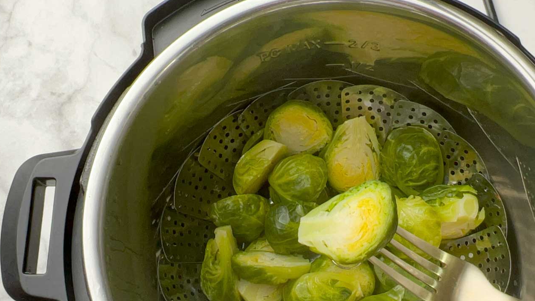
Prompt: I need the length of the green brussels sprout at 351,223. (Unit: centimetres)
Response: 4.7 centimeters

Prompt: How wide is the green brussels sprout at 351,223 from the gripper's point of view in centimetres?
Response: 3.3 centimeters

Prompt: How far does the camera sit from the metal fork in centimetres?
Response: 32.0 centimeters

